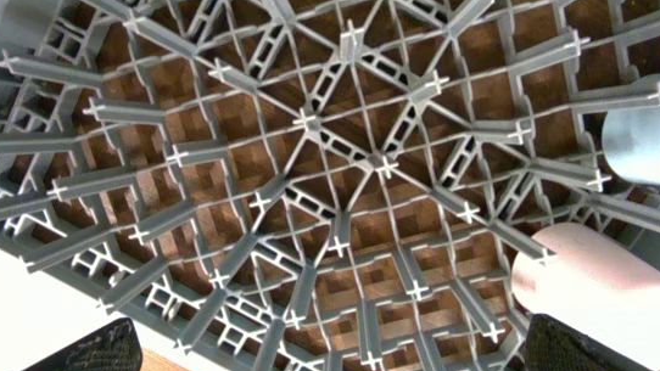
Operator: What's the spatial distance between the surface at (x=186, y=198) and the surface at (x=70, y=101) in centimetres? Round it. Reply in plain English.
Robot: A straight line from the surface at (x=186, y=198) to the surface at (x=70, y=101) would be 12 cm long.
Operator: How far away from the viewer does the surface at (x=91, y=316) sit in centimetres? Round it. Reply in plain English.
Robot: The surface at (x=91, y=316) appears at a camera distance of 34 cm.
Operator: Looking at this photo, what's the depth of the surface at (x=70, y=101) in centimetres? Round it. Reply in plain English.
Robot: The surface at (x=70, y=101) is at a depth of 30 cm.
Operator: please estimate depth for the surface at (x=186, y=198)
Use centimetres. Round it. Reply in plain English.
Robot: Looking through the camera, the surface at (x=186, y=198) is about 31 cm away.
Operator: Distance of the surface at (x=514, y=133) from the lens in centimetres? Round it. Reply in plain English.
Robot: From the lens, the surface at (x=514, y=133) is about 26 cm away.
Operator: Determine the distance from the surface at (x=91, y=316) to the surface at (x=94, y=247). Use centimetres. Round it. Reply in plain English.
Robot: Taking depth into account, the surface at (x=91, y=316) and the surface at (x=94, y=247) are 7 cm apart.
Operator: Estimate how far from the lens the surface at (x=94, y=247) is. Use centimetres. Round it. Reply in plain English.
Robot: The photo places the surface at (x=94, y=247) at a depth of 31 cm.
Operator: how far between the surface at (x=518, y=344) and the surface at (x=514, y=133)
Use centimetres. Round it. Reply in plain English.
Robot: The Euclidean distance from the surface at (x=518, y=344) to the surface at (x=514, y=133) measures 17 cm.
